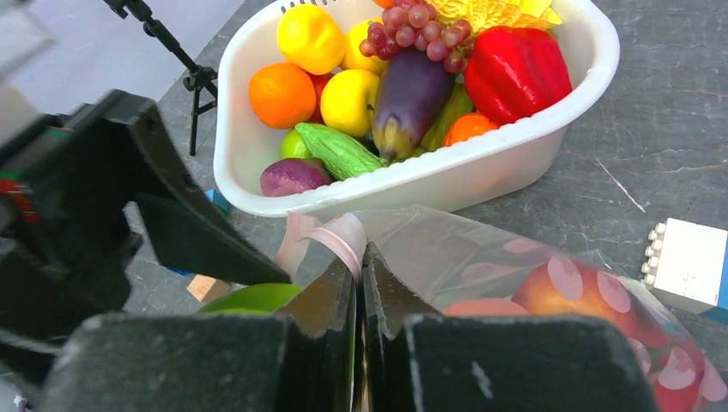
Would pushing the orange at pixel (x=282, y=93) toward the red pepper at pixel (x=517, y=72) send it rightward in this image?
yes

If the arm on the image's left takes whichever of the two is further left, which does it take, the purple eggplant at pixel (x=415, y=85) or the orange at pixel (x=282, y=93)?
the orange

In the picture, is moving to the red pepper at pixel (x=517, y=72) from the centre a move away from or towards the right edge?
towards

